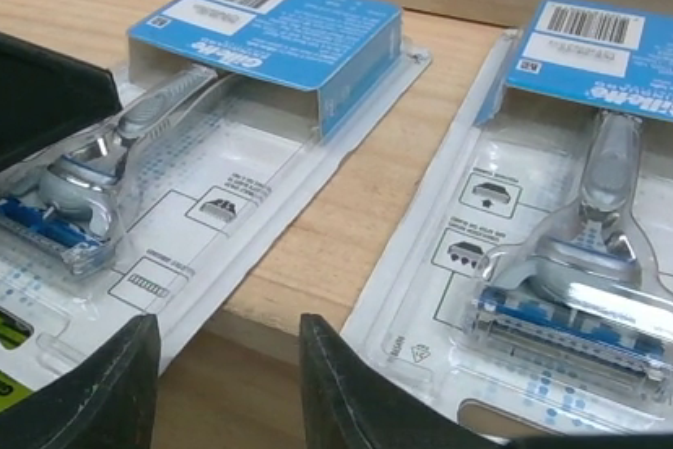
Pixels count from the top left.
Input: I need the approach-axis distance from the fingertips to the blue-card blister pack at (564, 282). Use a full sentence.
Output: Projected onto the approach axis, the distance from the fingertips to the blue-card blister pack at (564, 282) comes to 0.4 inches.
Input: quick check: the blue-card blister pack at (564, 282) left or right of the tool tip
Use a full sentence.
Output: The side of the gripper that the blue-card blister pack at (564, 282) is on is the right.
